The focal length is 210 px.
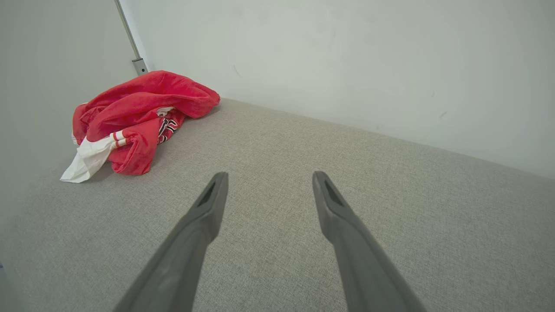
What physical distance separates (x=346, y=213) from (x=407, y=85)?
18.58 inches

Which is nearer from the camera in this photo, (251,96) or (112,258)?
(112,258)

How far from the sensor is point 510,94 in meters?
0.359

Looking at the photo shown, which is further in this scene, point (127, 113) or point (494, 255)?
point (127, 113)

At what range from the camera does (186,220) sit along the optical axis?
0.075 meters

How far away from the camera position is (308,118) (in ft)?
1.438

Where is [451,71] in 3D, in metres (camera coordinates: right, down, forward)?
(0.332, -0.158, 0.389)

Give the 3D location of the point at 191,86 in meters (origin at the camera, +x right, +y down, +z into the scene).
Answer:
(-0.167, -0.137, 0.419)

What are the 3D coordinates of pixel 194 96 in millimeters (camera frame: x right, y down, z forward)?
(-158, -113, 410)

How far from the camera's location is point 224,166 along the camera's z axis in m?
0.303

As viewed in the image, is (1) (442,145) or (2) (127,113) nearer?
(2) (127,113)

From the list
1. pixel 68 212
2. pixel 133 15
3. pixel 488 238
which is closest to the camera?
pixel 488 238

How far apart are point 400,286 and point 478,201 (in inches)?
10.86

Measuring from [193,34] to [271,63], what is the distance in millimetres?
303

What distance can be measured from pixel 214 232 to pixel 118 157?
0.982 feet

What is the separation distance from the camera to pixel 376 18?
40.8 centimetres

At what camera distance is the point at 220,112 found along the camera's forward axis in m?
0.458

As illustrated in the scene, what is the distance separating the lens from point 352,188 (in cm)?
25.9

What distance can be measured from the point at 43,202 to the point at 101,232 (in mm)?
149

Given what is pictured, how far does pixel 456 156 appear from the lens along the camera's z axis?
1.045 feet

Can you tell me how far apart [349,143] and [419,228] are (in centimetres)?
16.4

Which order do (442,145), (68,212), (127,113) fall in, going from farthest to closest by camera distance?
(442,145) → (127,113) → (68,212)

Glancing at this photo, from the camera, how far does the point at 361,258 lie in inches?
2.53
